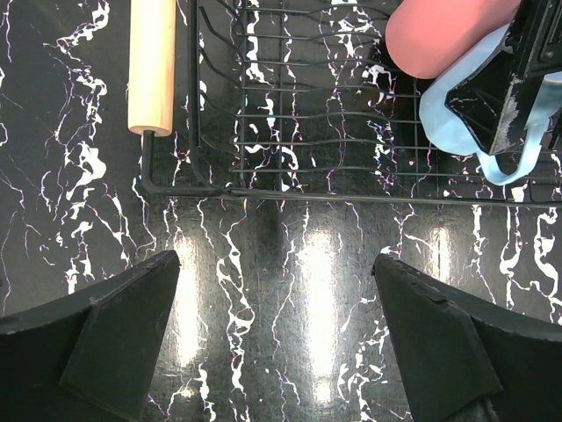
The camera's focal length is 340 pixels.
The forward distance from the fingertips along the tool axis to the light blue cup is 16.6 cm.
The left/right displacement of the light blue cup relative to the tool tip is 14.3 cm to the right.
